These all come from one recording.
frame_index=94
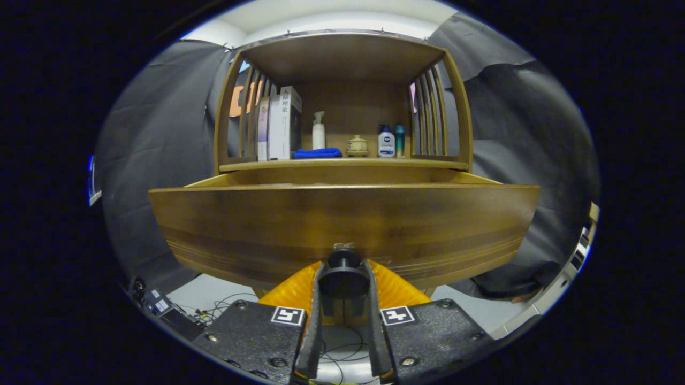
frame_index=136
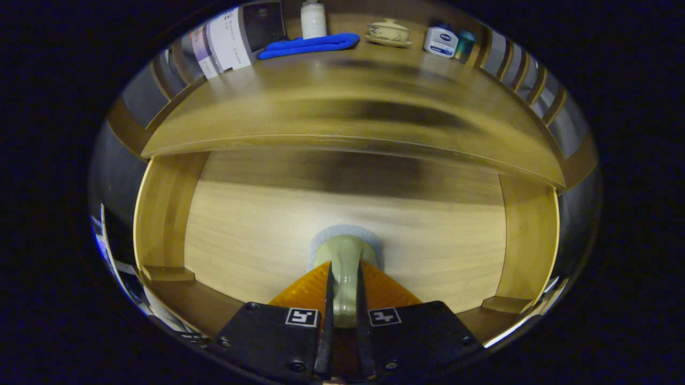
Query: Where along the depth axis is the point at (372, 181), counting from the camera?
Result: 22.2 centimetres
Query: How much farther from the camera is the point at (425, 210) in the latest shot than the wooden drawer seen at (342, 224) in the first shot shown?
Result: 7.9 centimetres
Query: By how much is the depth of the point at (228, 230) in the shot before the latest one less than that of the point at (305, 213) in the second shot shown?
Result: 8.0 centimetres
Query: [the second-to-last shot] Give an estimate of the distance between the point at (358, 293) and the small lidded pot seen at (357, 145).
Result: 52.7 centimetres
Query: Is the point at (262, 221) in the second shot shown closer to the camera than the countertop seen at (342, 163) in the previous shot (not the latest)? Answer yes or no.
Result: yes
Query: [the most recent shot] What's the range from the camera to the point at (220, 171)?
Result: 23.2 centimetres
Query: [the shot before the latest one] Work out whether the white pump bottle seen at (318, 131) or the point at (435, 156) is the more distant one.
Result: the white pump bottle seen at (318, 131)
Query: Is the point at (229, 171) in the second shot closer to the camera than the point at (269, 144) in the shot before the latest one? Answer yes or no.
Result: yes
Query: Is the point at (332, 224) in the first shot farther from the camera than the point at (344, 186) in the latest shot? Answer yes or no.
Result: no
